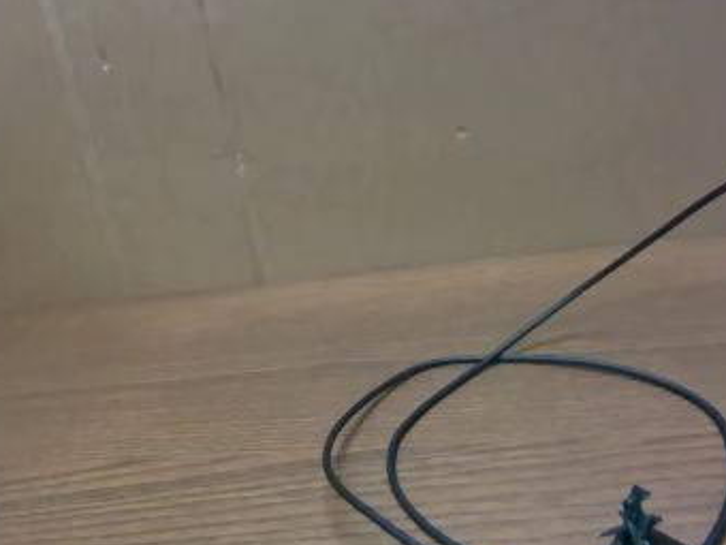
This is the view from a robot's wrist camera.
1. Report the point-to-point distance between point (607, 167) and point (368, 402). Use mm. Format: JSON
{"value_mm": 296}
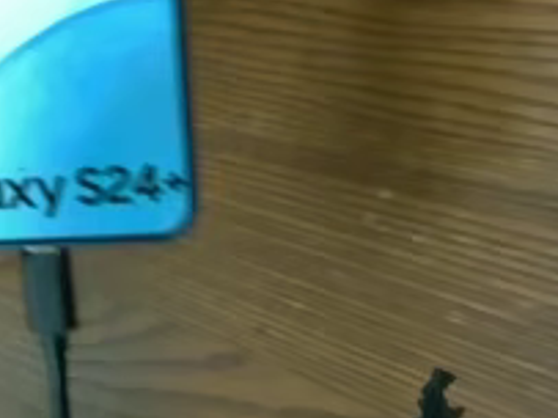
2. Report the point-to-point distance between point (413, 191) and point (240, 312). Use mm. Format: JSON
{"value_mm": 99}
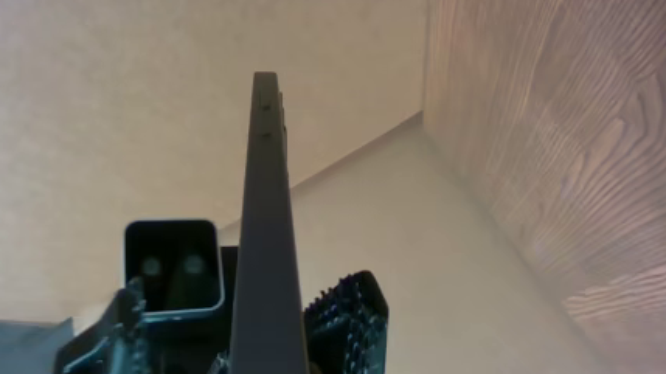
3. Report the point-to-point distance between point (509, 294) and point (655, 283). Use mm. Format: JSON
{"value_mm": 341}
